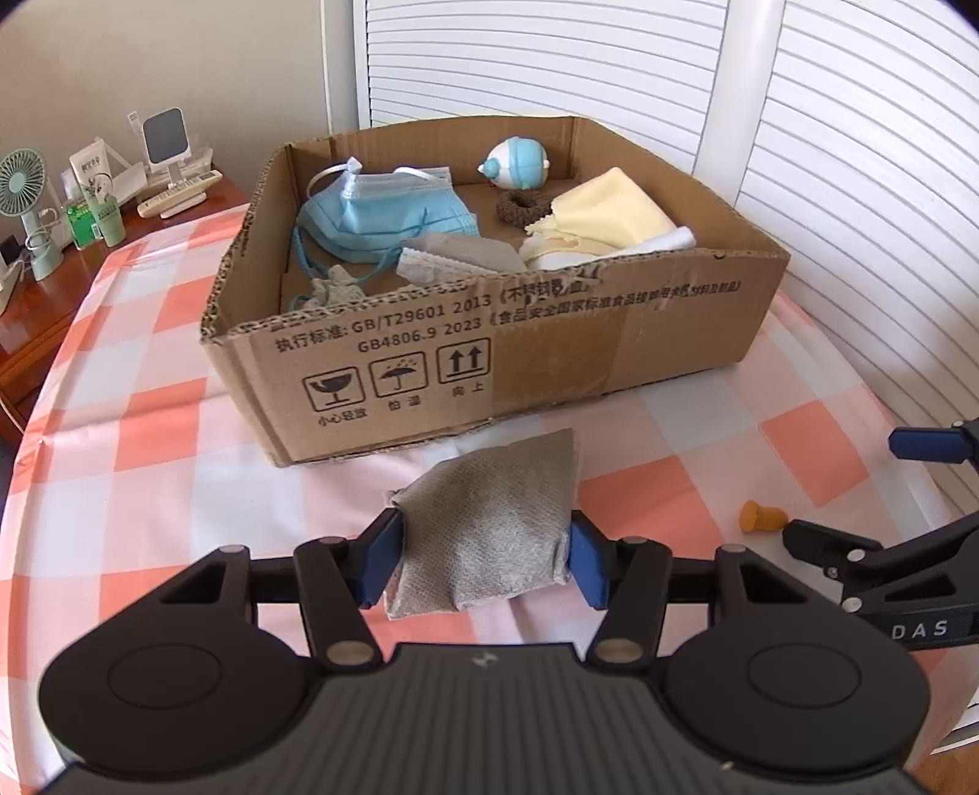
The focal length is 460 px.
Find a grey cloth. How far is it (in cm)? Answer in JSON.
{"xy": [487, 517], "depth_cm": 14.4}
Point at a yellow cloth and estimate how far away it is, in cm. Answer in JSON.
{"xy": [610, 211], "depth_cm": 24.7}
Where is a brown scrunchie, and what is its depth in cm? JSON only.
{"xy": [518, 208], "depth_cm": 28.8}
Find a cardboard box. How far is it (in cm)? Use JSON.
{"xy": [416, 362], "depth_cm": 16.1}
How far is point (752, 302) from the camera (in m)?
0.190
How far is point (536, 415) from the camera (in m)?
0.210
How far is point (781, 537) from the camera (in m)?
0.167
